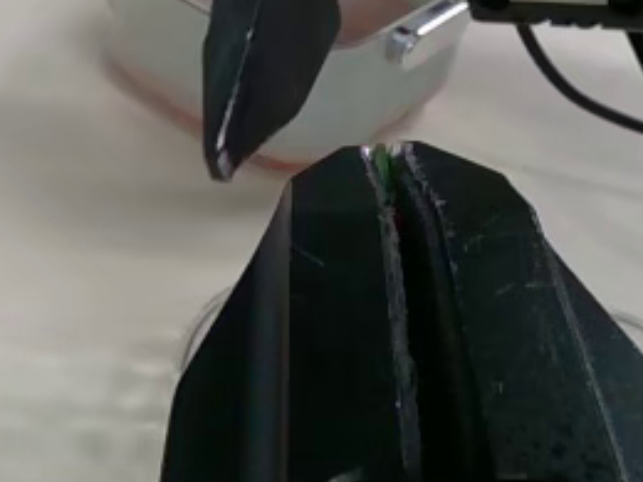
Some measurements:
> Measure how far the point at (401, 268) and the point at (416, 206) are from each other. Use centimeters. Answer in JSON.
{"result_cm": 0.7}
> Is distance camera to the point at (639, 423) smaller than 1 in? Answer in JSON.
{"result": false}
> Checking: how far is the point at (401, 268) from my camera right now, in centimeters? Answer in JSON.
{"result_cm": 7.5}
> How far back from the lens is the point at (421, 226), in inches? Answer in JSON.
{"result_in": 3.0}
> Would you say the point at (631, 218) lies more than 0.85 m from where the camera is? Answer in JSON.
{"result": false}
